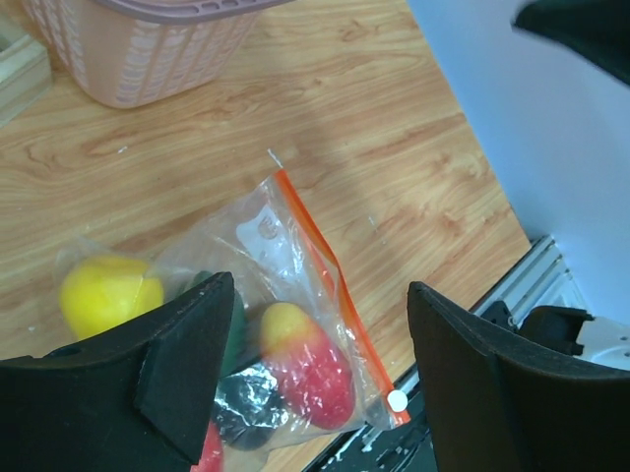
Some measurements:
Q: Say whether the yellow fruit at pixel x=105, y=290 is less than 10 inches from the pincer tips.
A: Yes
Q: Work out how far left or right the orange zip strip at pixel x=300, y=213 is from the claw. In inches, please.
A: left: 0.9
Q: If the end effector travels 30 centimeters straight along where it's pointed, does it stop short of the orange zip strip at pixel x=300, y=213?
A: No
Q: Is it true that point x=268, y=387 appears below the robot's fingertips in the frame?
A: Yes
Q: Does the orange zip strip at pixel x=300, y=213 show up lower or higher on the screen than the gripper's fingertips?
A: Higher
